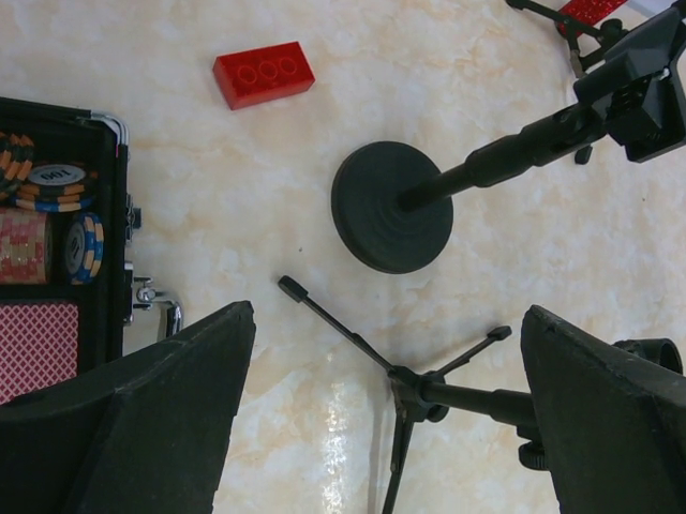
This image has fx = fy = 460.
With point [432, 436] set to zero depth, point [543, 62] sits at 4.9 inches.
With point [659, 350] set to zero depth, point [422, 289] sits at 6.4 inches.
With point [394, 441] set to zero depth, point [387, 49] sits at 2.6 inches.
